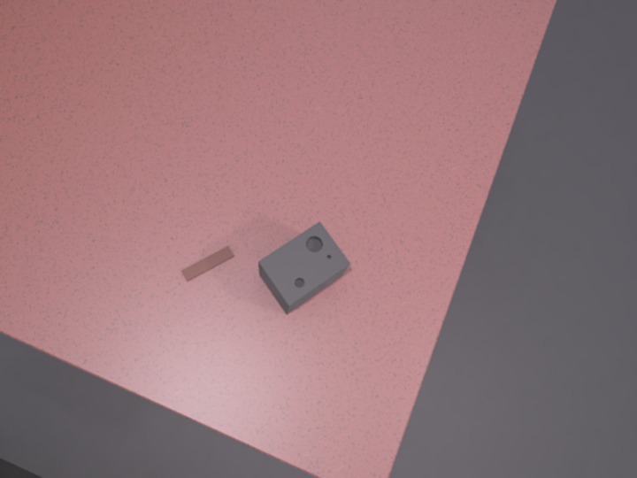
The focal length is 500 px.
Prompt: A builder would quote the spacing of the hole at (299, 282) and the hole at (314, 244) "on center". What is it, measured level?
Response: 1.9 inches

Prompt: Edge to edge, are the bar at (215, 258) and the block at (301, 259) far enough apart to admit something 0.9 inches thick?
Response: yes

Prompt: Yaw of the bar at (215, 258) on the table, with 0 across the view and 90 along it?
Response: 31°

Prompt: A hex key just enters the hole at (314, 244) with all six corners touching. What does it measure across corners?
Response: 0.8 inches

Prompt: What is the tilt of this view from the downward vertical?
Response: 17°

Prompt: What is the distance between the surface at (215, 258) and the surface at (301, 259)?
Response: 5.0 inches

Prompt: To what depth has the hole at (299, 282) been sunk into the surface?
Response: 0.3 inches

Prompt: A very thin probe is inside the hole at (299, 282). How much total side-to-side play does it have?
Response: 0.4 inches

